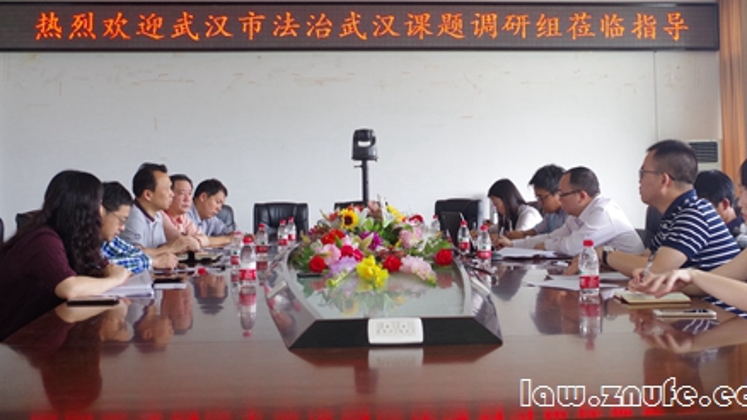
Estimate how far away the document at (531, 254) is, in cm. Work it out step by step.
Edges: (495, 254), (557, 254)
True size: about 31.8 cm
Size in the image = 557 - 495 = 62 px
Focal length: about 850 px
Distance = focal length * true size / size in the image = 850 * 31.8 / 62 = 436.0 cm
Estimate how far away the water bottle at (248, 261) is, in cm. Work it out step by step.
Edges: (248, 233), (247, 283)
True size: about 17.4 cm
Size in the image = sqrt((248 - 247)^2 + (283 - 233)^2) = 50 px
Distance = focal length * true size / size in the image = 850 * 17.4 / 50 = 295.8 cm
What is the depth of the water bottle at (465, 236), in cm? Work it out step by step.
Edges: (464, 219), (463, 254)
True size: about 18.4 cm
Size in the image = sqrt((464 - 463)^2 + (254 - 219)^2) = 35 px
Distance = focal length * true size / size in the image = 850 * 18.4 / 35 = 446.9 cm
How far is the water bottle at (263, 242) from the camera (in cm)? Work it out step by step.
Edges: (261, 222), (263, 256)
True size: about 19.0 cm
Size in the image = sqrt((263 - 261)^2 + (256 - 222)^2) = 34 px
Distance = focal length * true size / size in the image = 850 * 19.0 / 34 = 475.0 cm
